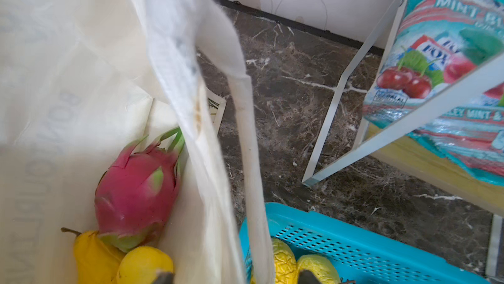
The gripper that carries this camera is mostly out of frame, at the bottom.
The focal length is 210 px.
Q1. how far to the yellow lemon at (314, 263) from the fingertips
[inches] Round it.
A1. 8

